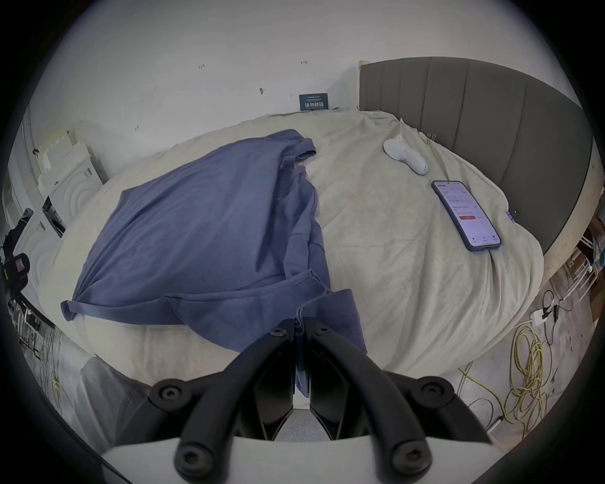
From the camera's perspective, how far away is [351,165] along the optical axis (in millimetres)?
324

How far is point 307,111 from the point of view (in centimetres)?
93.3

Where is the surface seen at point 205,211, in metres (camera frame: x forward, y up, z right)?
(0.270, 0.052, -0.164)

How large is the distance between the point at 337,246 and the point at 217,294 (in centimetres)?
14.4

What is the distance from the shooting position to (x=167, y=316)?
161 mm

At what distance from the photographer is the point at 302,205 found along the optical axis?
0.794ft

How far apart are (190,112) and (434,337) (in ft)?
4.722

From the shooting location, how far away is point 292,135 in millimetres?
426

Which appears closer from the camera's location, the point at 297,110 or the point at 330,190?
the point at 330,190

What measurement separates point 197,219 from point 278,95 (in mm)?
1032

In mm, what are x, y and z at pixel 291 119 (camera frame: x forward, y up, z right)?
(665, 535, -49)

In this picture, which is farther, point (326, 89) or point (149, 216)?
point (326, 89)

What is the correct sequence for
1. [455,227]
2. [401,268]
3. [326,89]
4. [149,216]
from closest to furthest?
1. [401,268]
2. [455,227]
3. [149,216]
4. [326,89]

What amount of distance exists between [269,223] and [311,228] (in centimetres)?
5.7

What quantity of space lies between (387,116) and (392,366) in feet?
2.427

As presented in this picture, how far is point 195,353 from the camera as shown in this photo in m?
0.142

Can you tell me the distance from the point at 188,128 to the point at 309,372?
1393 millimetres

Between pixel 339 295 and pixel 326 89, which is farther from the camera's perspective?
pixel 326 89

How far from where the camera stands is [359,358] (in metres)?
0.062

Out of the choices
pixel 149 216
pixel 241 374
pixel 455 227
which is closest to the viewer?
pixel 241 374

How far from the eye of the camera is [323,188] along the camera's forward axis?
0.286 meters

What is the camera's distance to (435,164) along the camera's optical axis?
0.307 meters

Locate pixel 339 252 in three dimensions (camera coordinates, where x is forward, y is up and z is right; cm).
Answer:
(20.4, -1.2, 4.3)
